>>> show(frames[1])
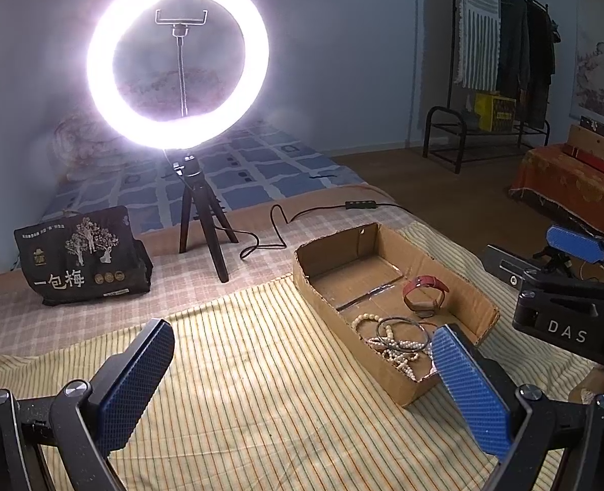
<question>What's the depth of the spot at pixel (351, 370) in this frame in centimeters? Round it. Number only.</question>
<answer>35</answer>
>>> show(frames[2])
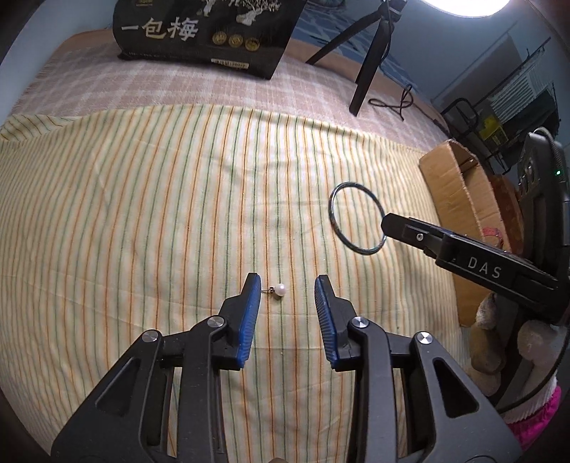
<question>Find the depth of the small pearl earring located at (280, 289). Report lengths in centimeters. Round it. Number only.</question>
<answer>14</answer>
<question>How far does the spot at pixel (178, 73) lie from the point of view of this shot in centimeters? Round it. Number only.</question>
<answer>18</answer>
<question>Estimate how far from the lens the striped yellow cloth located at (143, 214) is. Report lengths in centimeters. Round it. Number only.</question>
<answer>13</answer>
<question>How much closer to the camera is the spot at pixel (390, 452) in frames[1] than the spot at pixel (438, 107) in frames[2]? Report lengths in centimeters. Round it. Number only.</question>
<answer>131</answer>
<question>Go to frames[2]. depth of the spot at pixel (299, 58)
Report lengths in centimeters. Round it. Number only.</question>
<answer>29</answer>
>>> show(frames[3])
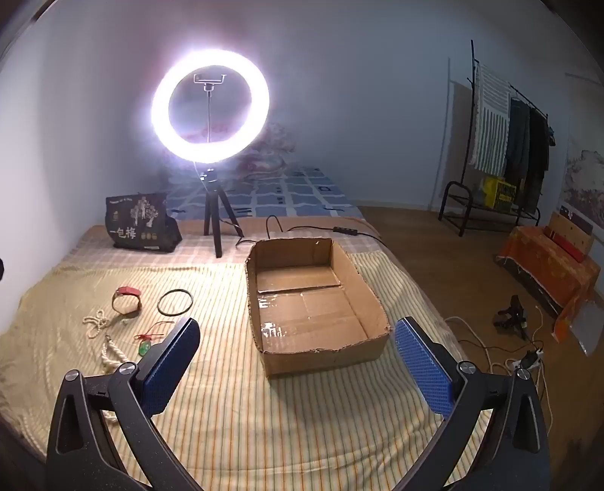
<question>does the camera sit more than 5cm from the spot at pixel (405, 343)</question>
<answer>Yes</answer>
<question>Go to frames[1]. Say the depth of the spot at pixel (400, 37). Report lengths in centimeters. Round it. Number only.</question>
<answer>171</answer>
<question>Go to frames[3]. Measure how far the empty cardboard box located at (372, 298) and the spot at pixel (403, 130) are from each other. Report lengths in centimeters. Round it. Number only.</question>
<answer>182</answer>
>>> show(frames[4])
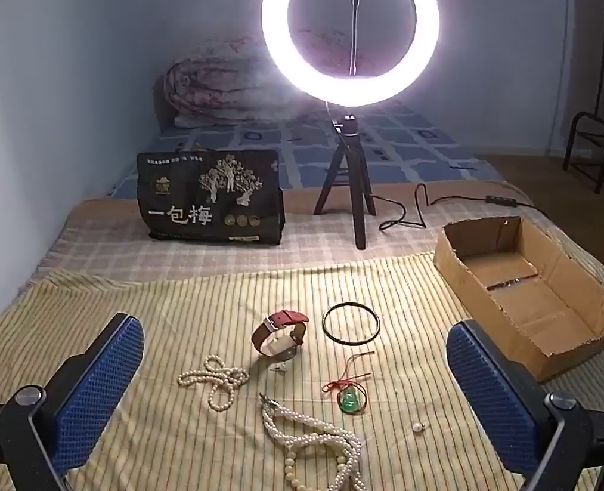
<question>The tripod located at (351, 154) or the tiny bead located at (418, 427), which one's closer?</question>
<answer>tiny bead</answer>
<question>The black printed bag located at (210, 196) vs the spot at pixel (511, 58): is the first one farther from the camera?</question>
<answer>No</answer>
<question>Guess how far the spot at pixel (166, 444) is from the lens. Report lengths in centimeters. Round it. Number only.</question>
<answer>29</answer>
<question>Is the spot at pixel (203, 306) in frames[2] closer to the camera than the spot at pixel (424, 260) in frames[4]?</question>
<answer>Yes</answer>
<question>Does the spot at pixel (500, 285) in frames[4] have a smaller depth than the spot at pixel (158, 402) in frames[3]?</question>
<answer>No</answer>
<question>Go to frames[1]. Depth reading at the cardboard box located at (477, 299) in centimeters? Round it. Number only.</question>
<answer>37</answer>
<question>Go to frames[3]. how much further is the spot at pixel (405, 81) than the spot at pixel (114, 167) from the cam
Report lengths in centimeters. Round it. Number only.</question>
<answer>65</answer>
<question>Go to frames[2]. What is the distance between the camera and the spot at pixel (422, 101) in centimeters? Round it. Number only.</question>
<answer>46</answer>
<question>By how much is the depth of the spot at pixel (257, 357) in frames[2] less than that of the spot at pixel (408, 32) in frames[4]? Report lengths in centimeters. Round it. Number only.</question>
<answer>34</answer>
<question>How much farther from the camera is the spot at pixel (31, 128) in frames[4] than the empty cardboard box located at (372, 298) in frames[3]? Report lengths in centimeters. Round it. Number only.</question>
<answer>16</answer>
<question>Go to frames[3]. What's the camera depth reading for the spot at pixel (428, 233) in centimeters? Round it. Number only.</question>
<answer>151</answer>
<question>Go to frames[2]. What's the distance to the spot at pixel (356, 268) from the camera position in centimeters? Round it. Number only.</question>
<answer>17</answer>
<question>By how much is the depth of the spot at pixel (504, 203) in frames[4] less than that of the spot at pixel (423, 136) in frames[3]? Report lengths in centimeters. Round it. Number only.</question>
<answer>93</answer>
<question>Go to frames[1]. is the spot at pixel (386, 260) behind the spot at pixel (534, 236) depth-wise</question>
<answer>No</answer>
